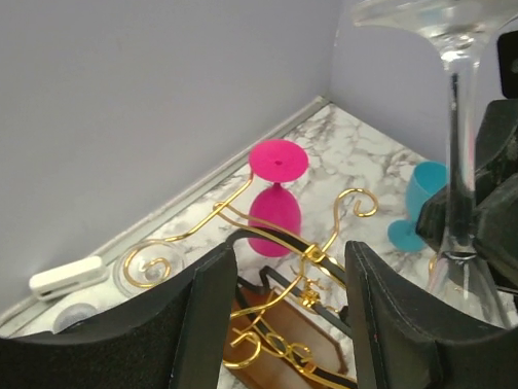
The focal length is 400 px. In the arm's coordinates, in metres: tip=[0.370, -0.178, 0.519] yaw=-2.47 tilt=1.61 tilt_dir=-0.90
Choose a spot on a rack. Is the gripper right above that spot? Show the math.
Rack: at (285, 344)
Going straight down, the gripper lands: below the picture
Gap right in the picture ≈ 0.028 m
Gap up in the picture ≈ 0.120 m
Picture right, in the arm's axes = (cos(yaw), sin(yaw)) = (cos(-2.47), sin(-2.47)) = (-0.783, -0.622)
Picture up, in the arm's axes = (-sin(yaw), cos(yaw)) = (0.622, -0.783)
Move = gap right · picture right + gap up · picture up = 0.028 · (-0.783, -0.622) + 0.120 · (0.622, -0.783) = (0.053, -0.111) m
Target = tip + move = (0.370, -0.178) + (0.053, -0.111) = (0.423, -0.289) m
Distance to move = √(0.053² + (-0.111)²) = 0.123 m
Lined up (within 0.02 m)? 0.123 ≥ 0.02, so no
